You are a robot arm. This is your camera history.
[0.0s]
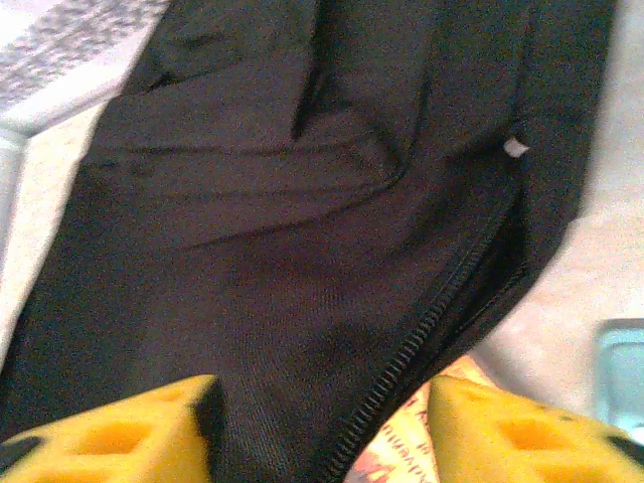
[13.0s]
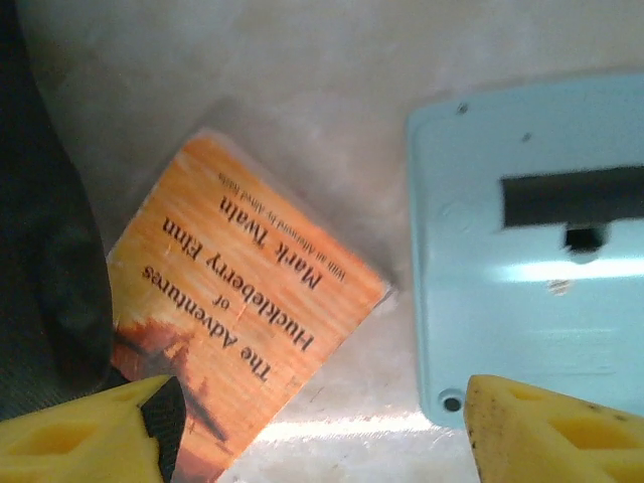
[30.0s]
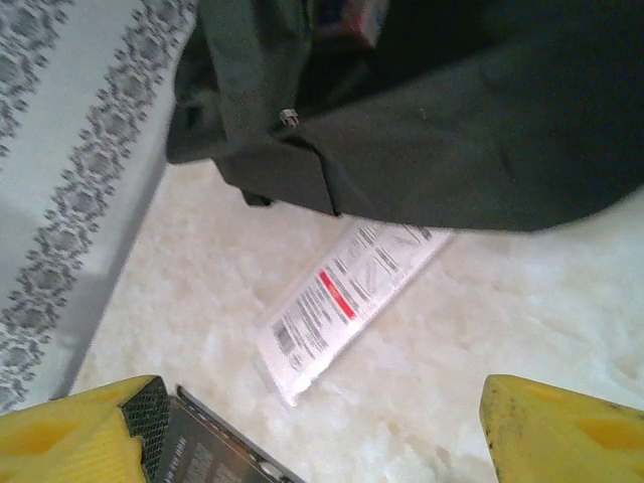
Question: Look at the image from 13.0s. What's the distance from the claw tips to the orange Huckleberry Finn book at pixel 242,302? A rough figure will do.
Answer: 9 centimeters

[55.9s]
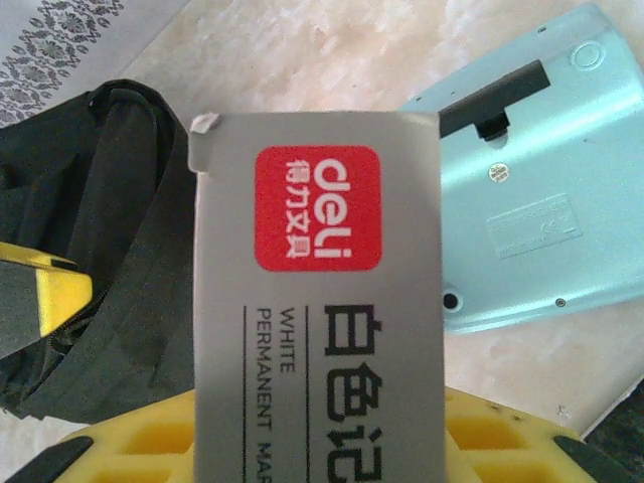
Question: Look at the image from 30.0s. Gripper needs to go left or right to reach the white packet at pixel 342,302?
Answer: Right

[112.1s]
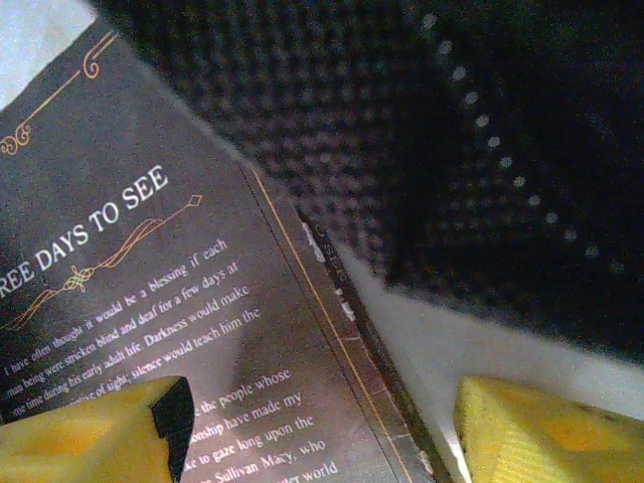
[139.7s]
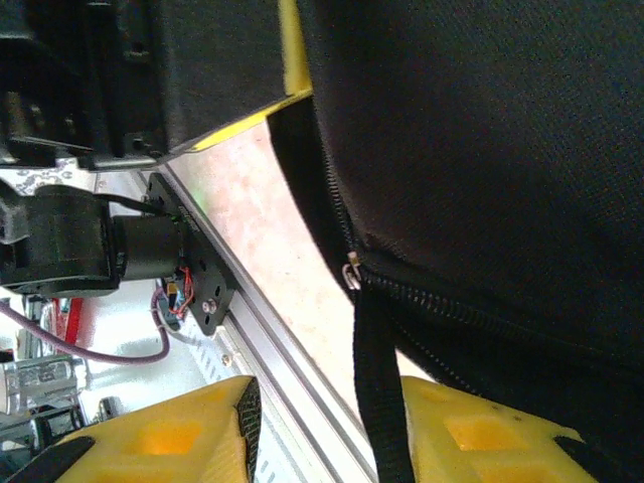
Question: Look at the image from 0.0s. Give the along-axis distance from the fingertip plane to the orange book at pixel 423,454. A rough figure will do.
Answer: 8 centimeters

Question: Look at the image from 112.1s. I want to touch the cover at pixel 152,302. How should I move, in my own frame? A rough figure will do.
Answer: Left 5 centimeters; up 1 centimeter; forward 3 centimeters

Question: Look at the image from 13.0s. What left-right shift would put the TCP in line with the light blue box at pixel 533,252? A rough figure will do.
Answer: Right 8 centimeters

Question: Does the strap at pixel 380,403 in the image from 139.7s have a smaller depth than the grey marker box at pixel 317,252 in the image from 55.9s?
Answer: No

